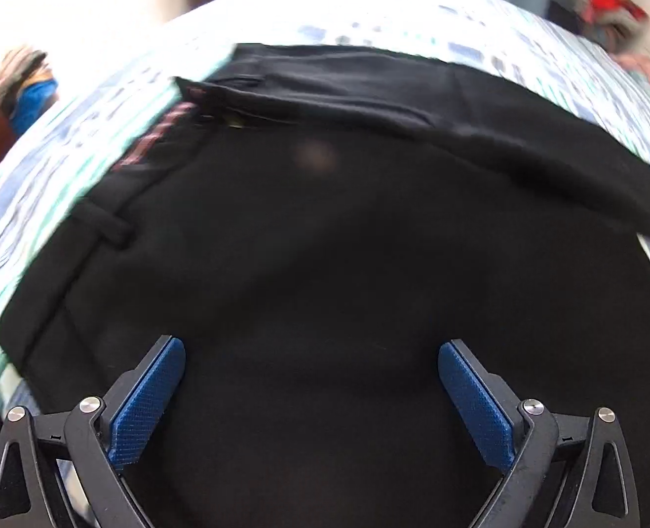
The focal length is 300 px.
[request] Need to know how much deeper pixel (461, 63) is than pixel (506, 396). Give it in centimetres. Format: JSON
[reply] {"answer_cm": 20.9}
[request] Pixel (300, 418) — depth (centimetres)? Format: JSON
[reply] {"answer_cm": 9.7}
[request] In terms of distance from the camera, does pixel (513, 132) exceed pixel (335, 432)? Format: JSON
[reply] {"answer": true}
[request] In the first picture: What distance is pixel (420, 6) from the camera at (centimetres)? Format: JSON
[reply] {"answer_cm": 45.5}
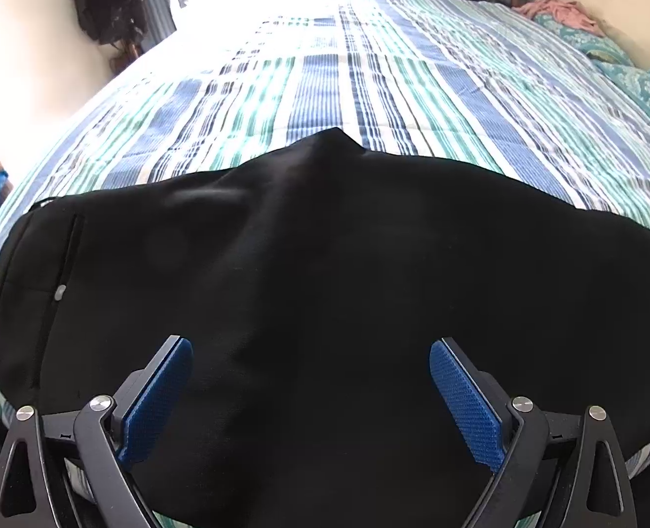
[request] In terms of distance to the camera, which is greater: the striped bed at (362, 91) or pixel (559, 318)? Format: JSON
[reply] {"answer": "striped bed at (362, 91)"}
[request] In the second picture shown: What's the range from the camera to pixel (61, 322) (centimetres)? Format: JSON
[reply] {"answer_cm": 14.0}
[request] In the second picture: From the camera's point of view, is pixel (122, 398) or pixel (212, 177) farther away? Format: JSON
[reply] {"answer": "pixel (212, 177)"}
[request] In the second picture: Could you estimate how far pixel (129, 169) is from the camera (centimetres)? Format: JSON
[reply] {"answer_cm": 26.4}
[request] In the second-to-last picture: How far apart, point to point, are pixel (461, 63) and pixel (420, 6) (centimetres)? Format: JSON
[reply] {"answer_cm": 35.9}
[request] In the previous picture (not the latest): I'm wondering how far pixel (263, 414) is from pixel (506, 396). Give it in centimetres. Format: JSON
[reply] {"answer_cm": 8.0}
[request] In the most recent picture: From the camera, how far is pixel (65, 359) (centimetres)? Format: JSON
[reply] {"answer_cm": 12.9}
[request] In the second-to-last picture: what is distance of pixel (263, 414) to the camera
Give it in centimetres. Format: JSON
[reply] {"answer_cm": 9.8}
